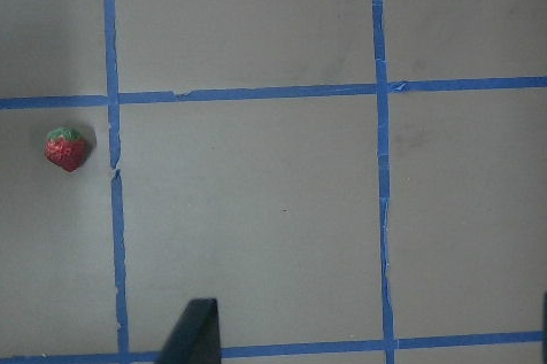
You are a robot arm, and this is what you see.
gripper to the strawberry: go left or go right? left
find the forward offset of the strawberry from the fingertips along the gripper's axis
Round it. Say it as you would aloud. twenty-nine centimetres
